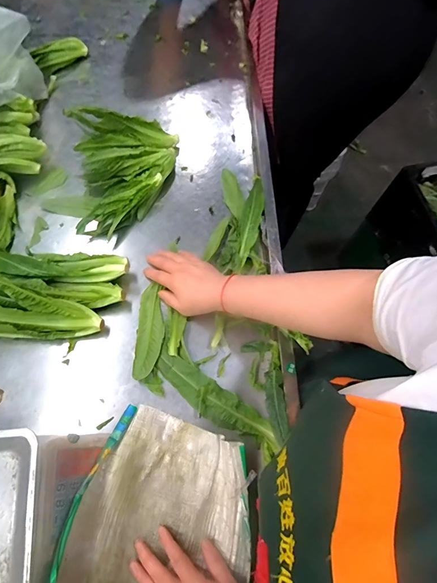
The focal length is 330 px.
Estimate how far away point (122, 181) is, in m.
0.581
